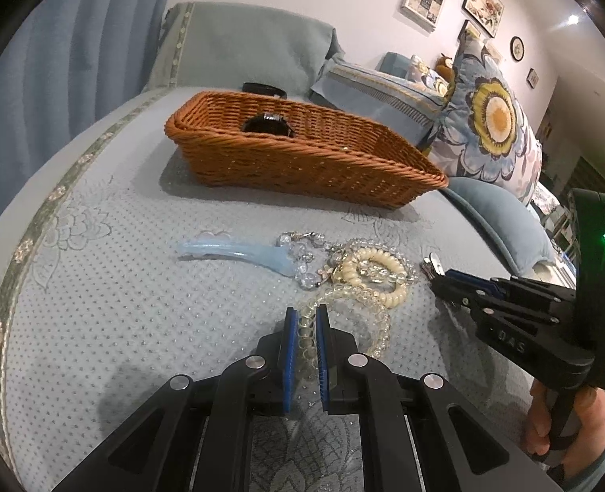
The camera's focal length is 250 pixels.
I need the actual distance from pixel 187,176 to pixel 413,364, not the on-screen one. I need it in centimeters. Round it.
25
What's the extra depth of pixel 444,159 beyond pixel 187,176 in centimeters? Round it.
21
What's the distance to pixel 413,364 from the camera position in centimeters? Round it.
13
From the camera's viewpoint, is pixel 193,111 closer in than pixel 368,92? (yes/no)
Yes
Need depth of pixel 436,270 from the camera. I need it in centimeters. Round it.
19
